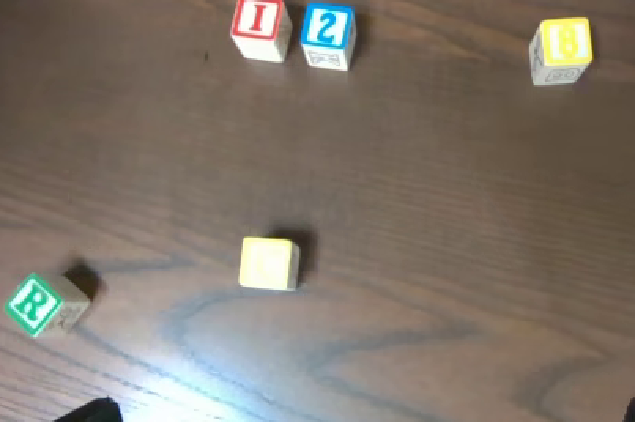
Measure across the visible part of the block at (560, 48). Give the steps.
True size ≈ 4.2 cm
Edge pixels: (558, 19), (563, 84)
Size in pixels = √((563 − 558)² + (84 − 19)²) = 65 px
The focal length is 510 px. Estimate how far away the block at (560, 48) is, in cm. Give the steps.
Depth = focal length × true size ÷ size in pixels = 510 × 4.2 ÷ 65 = 33.0 cm
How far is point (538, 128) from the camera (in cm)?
34.2
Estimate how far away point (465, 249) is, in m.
0.34
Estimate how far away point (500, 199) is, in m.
0.34
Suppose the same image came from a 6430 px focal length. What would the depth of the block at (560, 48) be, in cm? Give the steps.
Depth = focal length × true size ÷ size in pixels = 6430 × 4.2 ÷ 65 = 415.5 cm
